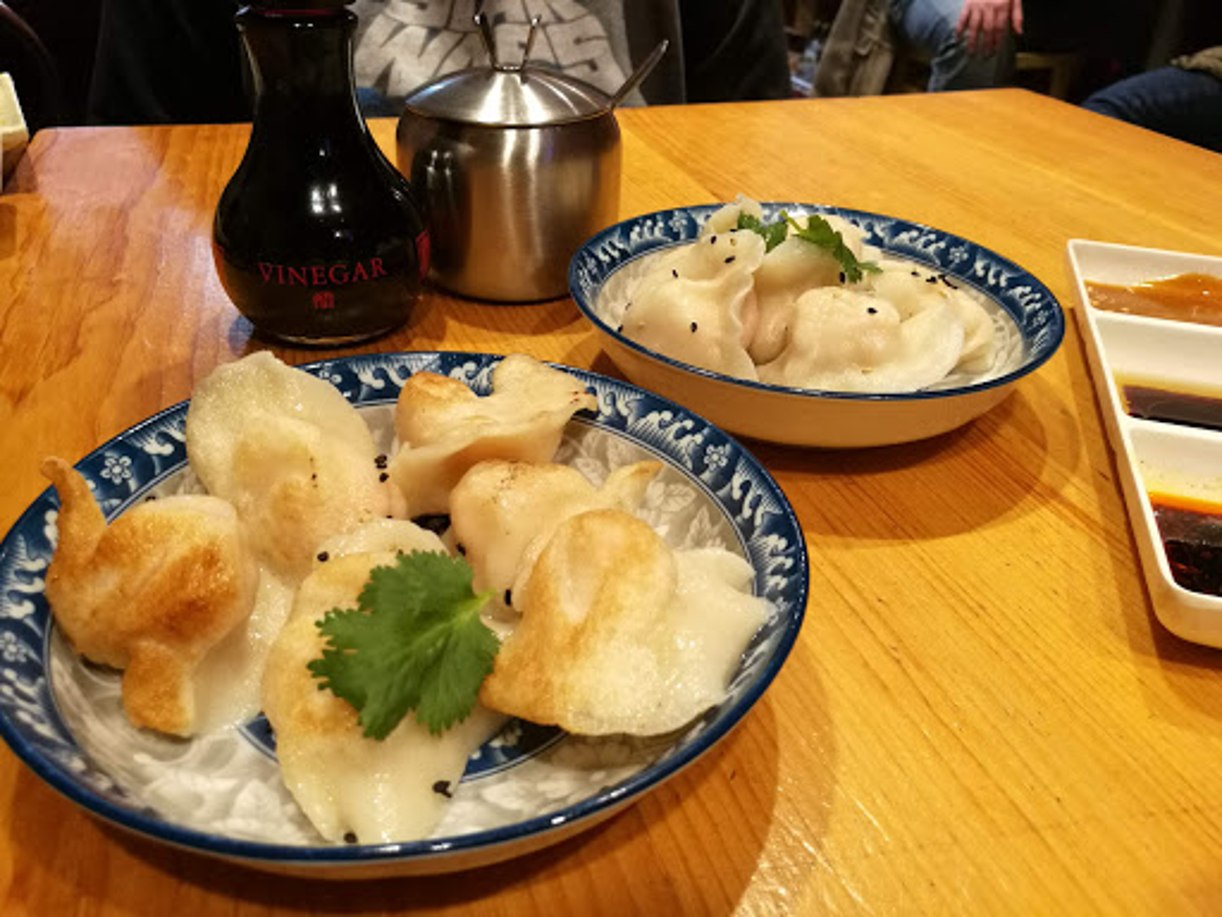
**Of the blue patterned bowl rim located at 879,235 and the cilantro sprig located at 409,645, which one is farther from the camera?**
the blue patterned bowl rim

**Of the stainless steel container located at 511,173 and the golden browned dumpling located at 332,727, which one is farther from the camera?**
the stainless steel container

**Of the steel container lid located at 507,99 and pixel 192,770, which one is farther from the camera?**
the steel container lid located at 507,99

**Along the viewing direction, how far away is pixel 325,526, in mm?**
347 mm

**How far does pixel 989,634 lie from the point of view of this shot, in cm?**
37 cm

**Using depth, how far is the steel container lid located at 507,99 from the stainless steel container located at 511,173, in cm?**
3 cm

